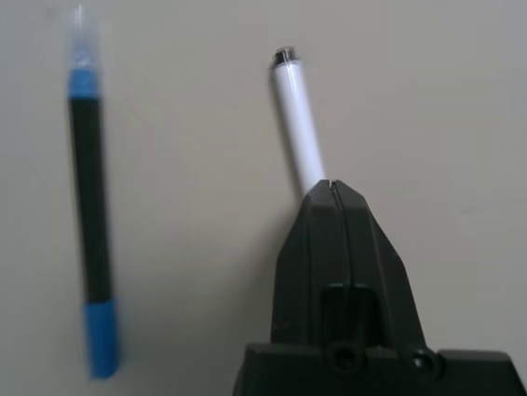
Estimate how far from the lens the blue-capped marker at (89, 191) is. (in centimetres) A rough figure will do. 17cm
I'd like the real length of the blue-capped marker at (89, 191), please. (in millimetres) 170mm
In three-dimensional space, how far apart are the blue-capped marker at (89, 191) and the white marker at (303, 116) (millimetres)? 104mm
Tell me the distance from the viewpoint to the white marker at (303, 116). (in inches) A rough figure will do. 6in
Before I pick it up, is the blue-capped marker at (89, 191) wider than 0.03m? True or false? false
